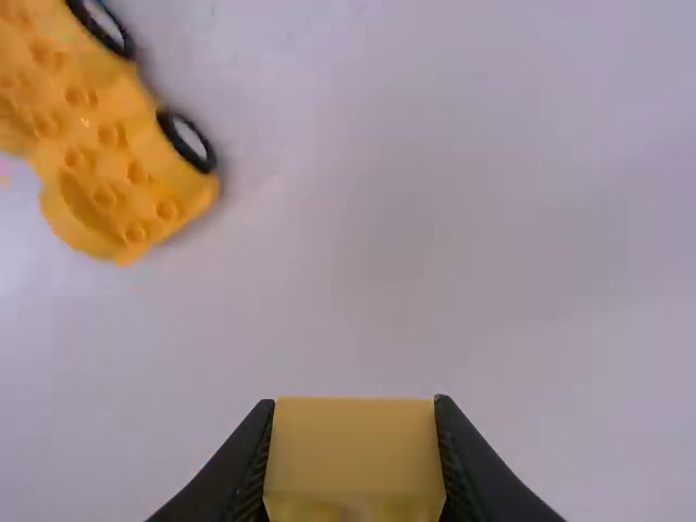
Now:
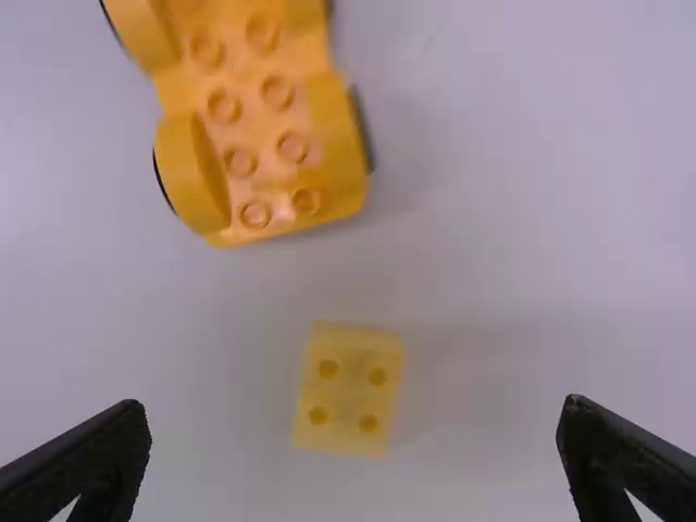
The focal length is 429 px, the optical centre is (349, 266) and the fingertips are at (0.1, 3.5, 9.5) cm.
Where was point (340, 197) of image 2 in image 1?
[190, 198]
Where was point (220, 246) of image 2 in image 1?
[128, 263]
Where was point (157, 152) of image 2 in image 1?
[44, 214]
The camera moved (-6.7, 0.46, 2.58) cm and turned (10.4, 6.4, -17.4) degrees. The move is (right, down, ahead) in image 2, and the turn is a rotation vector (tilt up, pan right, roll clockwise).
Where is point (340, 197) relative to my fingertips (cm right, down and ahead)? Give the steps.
Match in image 1: (190, 198)
Lens distortion: small
Without the rotation = (190, 198) rotated by (-10.4, -6.4, 17.4) degrees = (155, 221)
Disparity in x = 155 − 340 = -185 px
Pixels from centre = 155 − 349 = -194 px
Depth = (focal length × move right − pixels from centre × move ahead) ÷ disparity = (429 × (-6.7) − (-194) × 2.58) ÷ (-185) = (-2874.3 − (-500.52)) ÷ (-185) = -2373.78 ÷ (-185) = 12.8 cm
Right of the camera = (x − centre x) × depth ÷ focal length = (340 − 349) × 12.8 ÷ 429 = -0.3 cm
Down from the camera = (y − centre y) × depth ÷ focal length = (197 − 266) × 12.8 ÷ 429 = -2.1 cm
Offset = (right, down, depth) − fingertips = (-0.3, -2.1, 12.8) − (0.1, 3.5, 9.5) = (-0.4, -5.6, 3.3) cm
If I closed now, would that point be between the fingertips? no
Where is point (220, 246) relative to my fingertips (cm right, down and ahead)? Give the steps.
Match in image 1: (128, 263)
Lens distortion: small
Without the rotation = (128, 263) rotated by (-10.4, -6.4, 17.4) degrees = (64, 264)
Disparity in x = 64 − 220 = -156 px
Pixels from centre = 64 − 349 = -285 px
Depth = (focal length × move right − pixels from centre × move ahead) ÷ disparity = (429 × (-6.7) − (-285) × 2.58) ÷ (-156) = (-2874.3 − (-735.3)) ÷ (-156) = -2139 ÷ (-156) = 13.7 cm
Right of the camera = (x − centre x) × depth ÷ focal length = (220 − 349) × 13.7 ÷ 429 = -4.1 cm
Down from the camera = (y − centre y) × depth ÷ focal length = (246 − 266) × 13.7 ÷ 429 = -0.6 cm
Offset = (right, down, depth) − fingertips = (-4.1, -0.6, 13.7) − (0.1, 3.5, 9.5) = (-4.2, -4.1, 4.2) cm
If I closed now, would that point be between the fingertips? no
